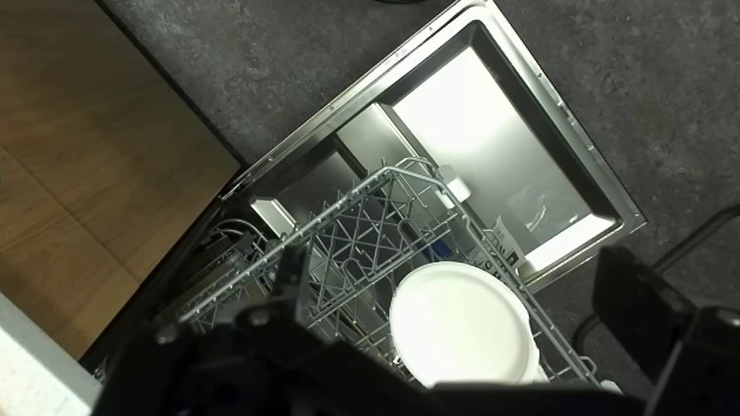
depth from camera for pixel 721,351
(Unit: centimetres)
Close to 10.0 cm.
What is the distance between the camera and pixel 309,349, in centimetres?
It's 9.8 cm away.
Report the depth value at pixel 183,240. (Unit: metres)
Its depth is about 0.830 m.
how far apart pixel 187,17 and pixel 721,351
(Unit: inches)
That's roughly 48.8 in.
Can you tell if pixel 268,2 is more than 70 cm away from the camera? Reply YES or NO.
YES.
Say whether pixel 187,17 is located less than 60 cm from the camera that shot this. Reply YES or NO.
NO.
